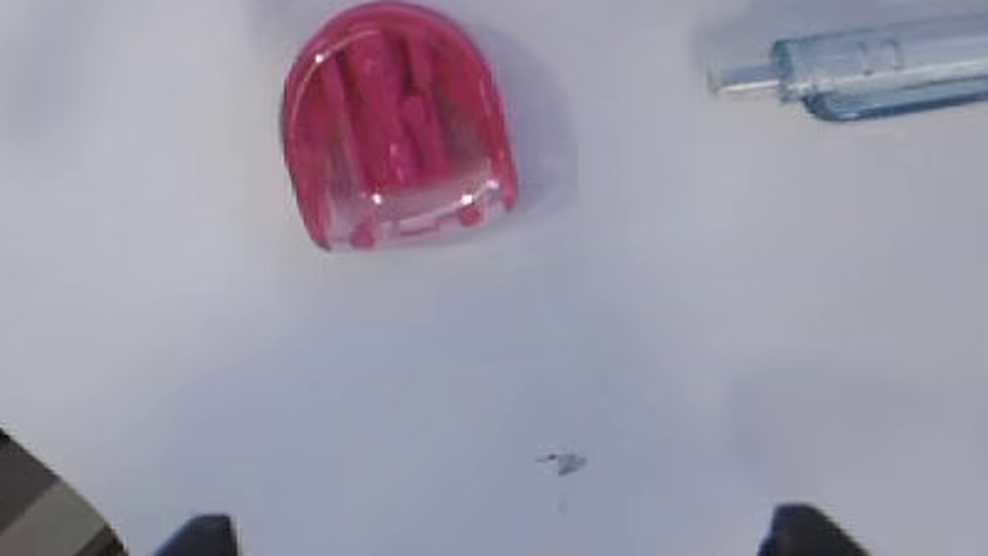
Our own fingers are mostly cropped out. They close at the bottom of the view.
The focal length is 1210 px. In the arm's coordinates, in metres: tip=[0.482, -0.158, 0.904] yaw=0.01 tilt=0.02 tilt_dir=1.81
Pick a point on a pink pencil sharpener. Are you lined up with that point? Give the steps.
Pink pencil sharpener: pixel (396, 142)
Spot straight below the gripper: (483, 228)
Error right in the image ≈ -0.015 m
Error up in the image ≈ 0.015 m
Image right, in the arm's axes = (cos(yaw), sin(yaw)) = (cos(0.01), sin(0.01)) = (1.000, 0.010)
Image up, in the arm's axes = (-sin(yaw), cos(yaw)) = (-0.010, 1.000)
Move = error right · image right + error up · image up = -0.015 · (1.000, 0.010) + 0.015 · (-0.010, 1.000) = (-0.015, 0.015) m
New position = tip + move = (0.482, -0.158) + (-0.015, 0.015) = (0.467, -0.143) m
Distance to move = √((-0.015)² + 0.015²) = 0.021 m
Lined up (within 0.02 m)? 0.021 ≥ 0.02, so no
